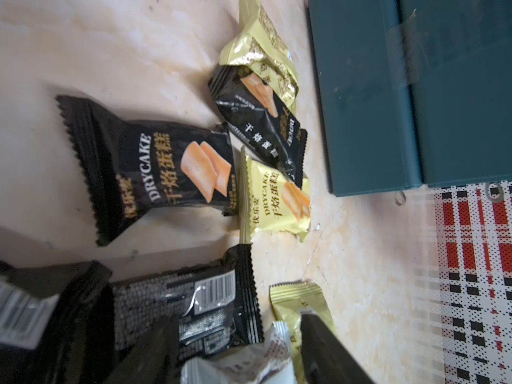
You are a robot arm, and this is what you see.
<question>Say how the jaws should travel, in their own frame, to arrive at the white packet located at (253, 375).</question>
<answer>right 0.8 centimeters, down 3.7 centimeters, forward 0.2 centimeters</answer>
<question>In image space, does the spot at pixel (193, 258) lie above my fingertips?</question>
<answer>yes</answer>
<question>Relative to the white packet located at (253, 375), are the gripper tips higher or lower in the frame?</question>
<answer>higher</answer>
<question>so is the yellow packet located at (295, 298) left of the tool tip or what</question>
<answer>no</answer>
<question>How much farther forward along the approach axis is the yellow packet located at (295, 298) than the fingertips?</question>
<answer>5.9 centimeters</answer>
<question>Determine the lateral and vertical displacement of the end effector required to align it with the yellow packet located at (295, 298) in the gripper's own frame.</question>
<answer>right 4.4 centimeters, down 5.3 centimeters</answer>
